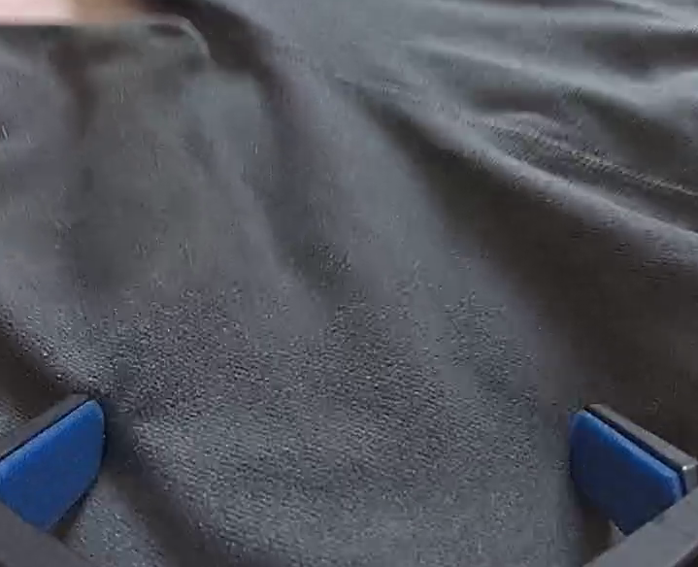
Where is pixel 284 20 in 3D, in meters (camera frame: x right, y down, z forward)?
(-0.023, -0.093, 0.245)

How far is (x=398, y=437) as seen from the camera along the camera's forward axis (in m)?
0.15

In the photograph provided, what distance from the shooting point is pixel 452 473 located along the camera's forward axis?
142mm

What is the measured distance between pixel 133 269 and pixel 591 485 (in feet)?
0.39

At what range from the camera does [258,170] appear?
0.652 ft

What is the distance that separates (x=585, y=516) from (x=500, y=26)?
0.18 metres

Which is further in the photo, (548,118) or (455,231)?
(548,118)

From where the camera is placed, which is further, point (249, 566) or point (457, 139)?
point (457, 139)

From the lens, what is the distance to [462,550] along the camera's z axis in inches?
5.15

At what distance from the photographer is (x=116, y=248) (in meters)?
0.18

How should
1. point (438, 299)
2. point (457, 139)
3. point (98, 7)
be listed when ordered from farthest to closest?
point (98, 7) > point (457, 139) > point (438, 299)

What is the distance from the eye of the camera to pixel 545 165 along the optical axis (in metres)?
0.20

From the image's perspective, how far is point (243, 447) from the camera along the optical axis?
0.14 meters

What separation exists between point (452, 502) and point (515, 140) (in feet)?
0.36

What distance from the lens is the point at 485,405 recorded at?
0.15 meters

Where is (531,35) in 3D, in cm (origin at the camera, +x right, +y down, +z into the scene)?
(6.7, -9.0, 24.6)

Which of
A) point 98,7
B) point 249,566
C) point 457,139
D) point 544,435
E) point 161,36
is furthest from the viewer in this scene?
point 98,7

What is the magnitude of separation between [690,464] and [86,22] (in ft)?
0.79

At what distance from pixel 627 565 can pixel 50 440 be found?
0.290 ft

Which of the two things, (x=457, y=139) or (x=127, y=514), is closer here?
(x=127, y=514)

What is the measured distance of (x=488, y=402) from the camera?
153mm

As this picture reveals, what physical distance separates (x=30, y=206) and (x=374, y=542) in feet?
0.43

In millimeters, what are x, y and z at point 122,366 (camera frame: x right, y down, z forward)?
(-50, 19, 155)
